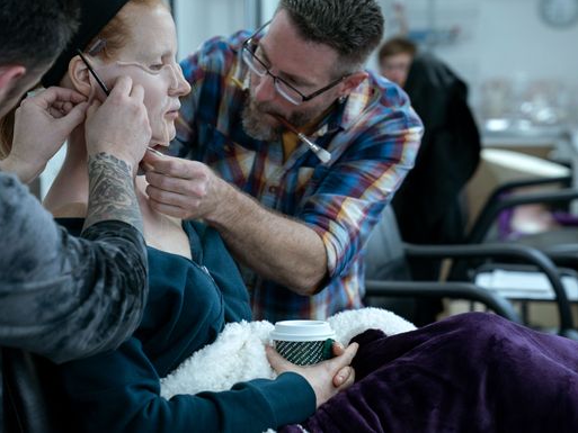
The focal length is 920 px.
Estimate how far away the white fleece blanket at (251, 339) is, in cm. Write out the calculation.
Edge pixels: (161, 387), (412, 323)
True size ≈ 38.4 cm
Apparent size = √((412 − 161)² + (387 − 323)²) = 259 px
Distance from the camera = focal length × true size / apparent size = 920 × 38.4 / 259 = 136.4 cm
